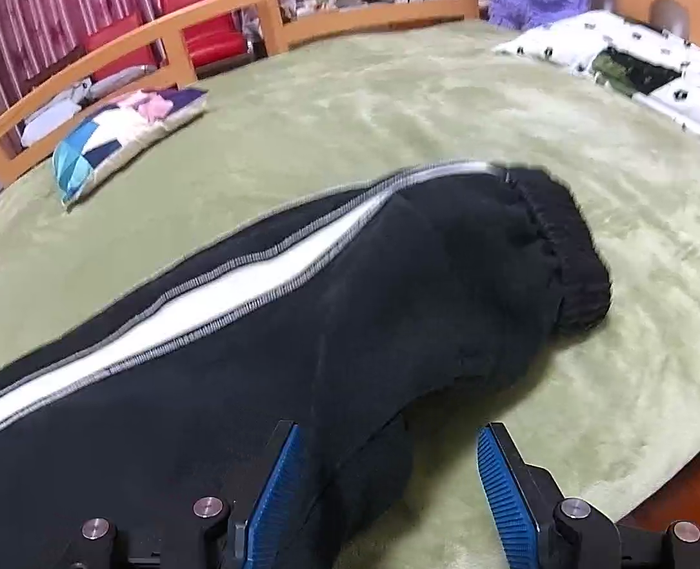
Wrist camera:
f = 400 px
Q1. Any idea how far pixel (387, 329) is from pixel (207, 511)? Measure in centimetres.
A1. 11.6

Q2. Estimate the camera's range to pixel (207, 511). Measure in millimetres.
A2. 72

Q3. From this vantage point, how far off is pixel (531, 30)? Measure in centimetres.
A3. 77.9

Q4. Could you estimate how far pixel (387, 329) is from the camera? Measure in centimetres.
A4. 17.3

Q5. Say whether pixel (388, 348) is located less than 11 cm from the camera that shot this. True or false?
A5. False

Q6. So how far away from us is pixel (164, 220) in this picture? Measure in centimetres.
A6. 44.5

